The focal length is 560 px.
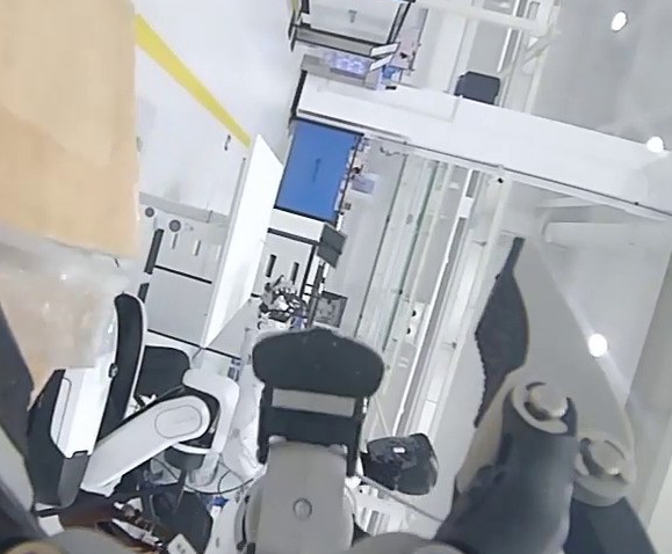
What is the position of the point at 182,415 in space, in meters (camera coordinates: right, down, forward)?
(-0.507, 0.467, 1.846)

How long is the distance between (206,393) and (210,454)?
0.801 feet

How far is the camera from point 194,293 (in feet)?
10.05

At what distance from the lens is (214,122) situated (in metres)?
3.67

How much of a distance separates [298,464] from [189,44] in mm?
2861

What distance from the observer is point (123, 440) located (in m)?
1.82

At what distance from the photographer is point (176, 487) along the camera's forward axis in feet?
7.31

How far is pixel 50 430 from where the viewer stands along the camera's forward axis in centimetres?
166.3

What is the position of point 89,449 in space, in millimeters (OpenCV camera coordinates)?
(-828, 594, 1828)

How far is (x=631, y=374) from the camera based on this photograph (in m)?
8.48

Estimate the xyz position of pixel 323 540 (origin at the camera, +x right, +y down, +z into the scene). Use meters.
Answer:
(-0.006, 0.118, 0.261)

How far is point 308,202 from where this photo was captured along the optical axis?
25.548ft

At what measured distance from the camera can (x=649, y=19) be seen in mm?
8007

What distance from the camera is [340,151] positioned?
305.37 inches
